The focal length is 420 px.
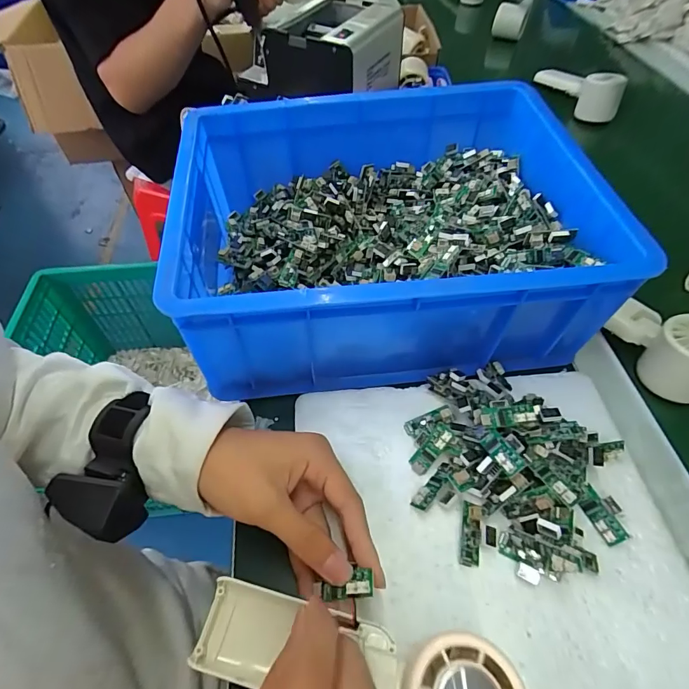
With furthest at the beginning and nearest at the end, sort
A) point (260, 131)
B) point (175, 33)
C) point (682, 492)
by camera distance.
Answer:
point (175, 33) > point (260, 131) > point (682, 492)

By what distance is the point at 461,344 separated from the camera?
0.338 m

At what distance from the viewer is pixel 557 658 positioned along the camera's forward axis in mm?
246

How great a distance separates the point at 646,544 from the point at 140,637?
14.97 inches

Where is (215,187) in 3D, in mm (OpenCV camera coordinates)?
(-132, -161, 420)

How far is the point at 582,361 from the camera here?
374 mm

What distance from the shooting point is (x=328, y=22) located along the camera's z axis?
498 mm

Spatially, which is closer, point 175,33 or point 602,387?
point 602,387

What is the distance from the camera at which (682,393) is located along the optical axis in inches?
13.68

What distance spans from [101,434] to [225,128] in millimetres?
301

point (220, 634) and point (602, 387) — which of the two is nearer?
point (220, 634)

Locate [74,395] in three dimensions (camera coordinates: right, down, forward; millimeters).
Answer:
(-187, 35, 286)

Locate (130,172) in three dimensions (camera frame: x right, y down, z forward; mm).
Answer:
(-518, -416, 992)

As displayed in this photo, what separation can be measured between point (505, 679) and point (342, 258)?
312mm

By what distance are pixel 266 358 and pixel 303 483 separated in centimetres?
9.9

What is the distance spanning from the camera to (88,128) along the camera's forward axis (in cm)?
108.3

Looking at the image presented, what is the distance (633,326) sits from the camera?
36.7cm

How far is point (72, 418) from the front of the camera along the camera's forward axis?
286 mm

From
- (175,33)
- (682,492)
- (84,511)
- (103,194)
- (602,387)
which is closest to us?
(84,511)

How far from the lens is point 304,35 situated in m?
0.464

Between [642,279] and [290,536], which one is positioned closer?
[290,536]

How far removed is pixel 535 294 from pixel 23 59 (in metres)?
1.318

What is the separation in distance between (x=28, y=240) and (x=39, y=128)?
75.4cm
